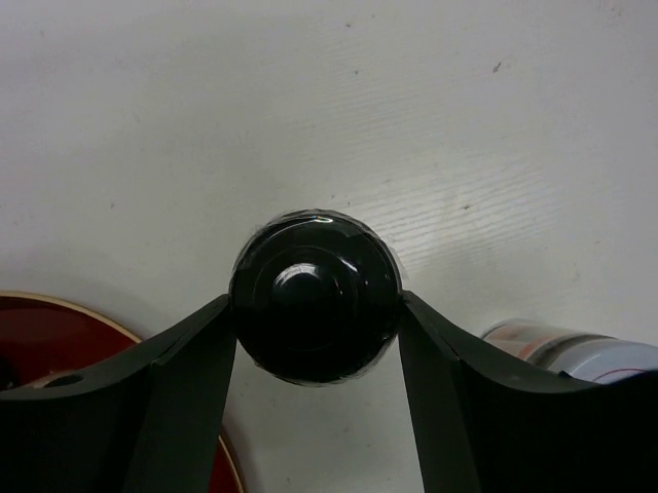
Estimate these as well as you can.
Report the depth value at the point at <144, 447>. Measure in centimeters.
8 cm

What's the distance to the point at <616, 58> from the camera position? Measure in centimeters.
25 cm

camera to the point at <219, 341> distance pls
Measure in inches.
5 in

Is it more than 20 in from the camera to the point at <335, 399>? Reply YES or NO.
NO

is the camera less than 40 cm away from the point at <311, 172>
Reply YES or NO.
YES

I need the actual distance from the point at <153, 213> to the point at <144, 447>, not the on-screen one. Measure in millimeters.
199 mm

